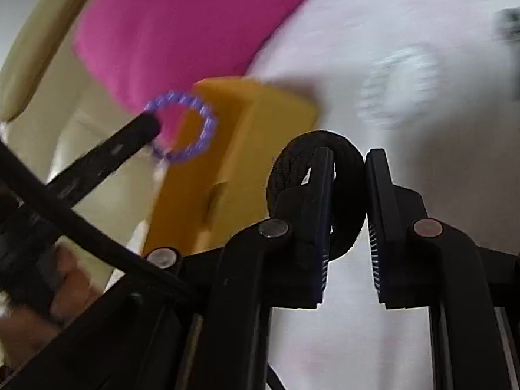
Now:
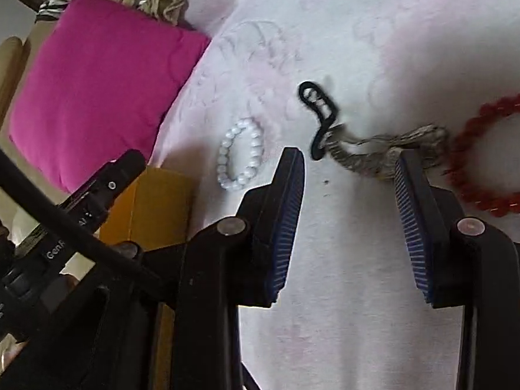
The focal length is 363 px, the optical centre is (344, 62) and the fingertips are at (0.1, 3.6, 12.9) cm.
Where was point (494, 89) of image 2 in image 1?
out of view
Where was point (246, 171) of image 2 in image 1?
[410, 106]
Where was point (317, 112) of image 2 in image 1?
out of view
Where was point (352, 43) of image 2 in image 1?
out of view
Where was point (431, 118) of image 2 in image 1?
out of view
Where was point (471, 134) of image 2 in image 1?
out of view
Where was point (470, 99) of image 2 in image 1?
out of view
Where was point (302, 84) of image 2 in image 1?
[508, 10]
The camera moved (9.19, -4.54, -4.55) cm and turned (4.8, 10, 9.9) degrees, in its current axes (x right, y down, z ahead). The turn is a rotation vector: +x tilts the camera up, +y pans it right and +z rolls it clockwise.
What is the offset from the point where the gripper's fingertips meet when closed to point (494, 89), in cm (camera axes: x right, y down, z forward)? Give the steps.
Match in image 1: out of view, so can't triangulate
Depth by eye ≈ 17.3 cm
Right of the camera ≈ 7.6 cm
Down from the camera ≈ 1.4 cm
Offset = (right, down, depth) - fingertips = (7.6, 1.4, 17.3) - (0.1, 3.6, 12.9) = (7.5, -2.2, 4.4) cm
Would closing now pinch that exact spot? no
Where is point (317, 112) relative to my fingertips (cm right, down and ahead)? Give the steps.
Match in image 1: out of view, so can't triangulate
Depth by eye ≈ 26.6 cm
Right of the camera = (x - centre x) × depth / focal length = (317 - 344) × 26.6 / 363 = -2.0 cm
Down from the camera = (y - centre y) × depth / focal length = (112 - 62) × 26.6 / 363 = 3.7 cm
Offset = (right, down, depth) - fingertips = (-2.0, 3.7, 26.6) - (0.1, 3.6, 12.9) = (-2.1, 0.1, 13.7) cm
Would closing now pinch that exact spot? no
